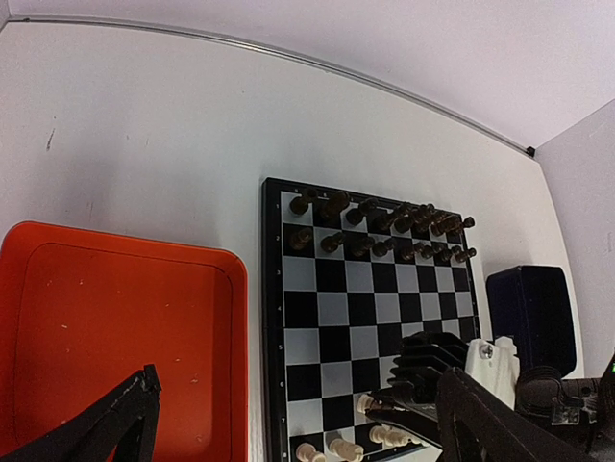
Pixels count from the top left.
Prompt: On which side, left or right, of the fingers is the dark blue tray at (527, 308)?
Response: Right

Prompt: Compute the depth of the dark blue tray at (527, 308) in camera coordinates. [cm]
Response: Roughly 35.3 cm

